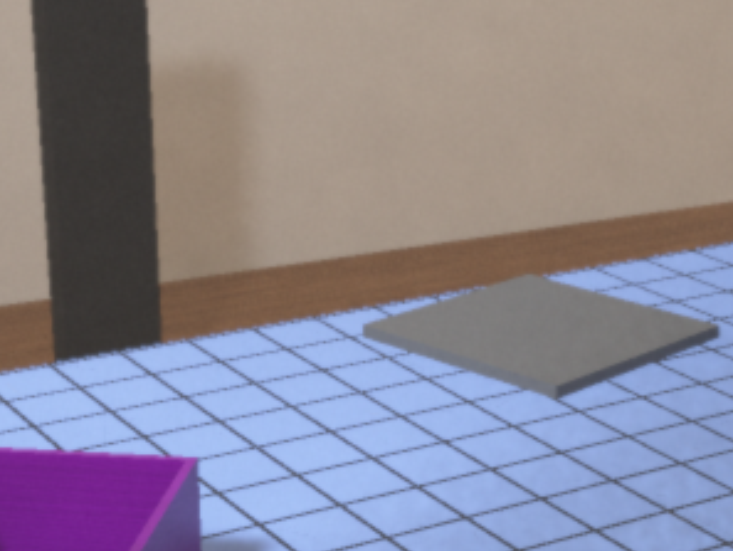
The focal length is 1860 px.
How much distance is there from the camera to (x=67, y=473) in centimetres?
51.0

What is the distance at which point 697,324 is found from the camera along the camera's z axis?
70.9cm

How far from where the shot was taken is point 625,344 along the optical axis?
686mm

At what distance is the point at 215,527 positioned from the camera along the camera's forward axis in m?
0.544

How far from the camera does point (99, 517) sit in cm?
51.3

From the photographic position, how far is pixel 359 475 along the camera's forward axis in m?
0.581

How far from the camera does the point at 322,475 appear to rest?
58.1 cm

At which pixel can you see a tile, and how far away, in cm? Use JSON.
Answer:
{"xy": [541, 334], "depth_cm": 69.8}

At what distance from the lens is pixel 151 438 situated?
612mm
